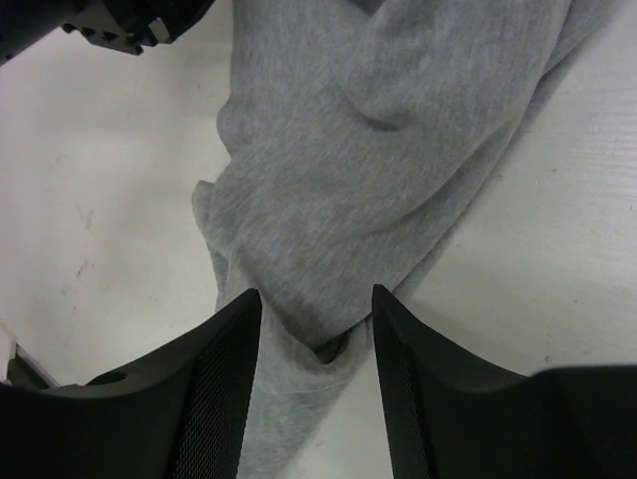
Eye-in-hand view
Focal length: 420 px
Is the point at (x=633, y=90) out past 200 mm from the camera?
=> no
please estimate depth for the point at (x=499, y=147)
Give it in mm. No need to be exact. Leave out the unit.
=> 147
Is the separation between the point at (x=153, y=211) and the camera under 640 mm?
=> yes
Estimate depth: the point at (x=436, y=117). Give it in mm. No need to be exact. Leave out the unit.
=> 136
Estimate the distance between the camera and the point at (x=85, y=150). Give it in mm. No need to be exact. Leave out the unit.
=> 381
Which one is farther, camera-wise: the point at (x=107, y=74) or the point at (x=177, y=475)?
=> point at (x=107, y=74)
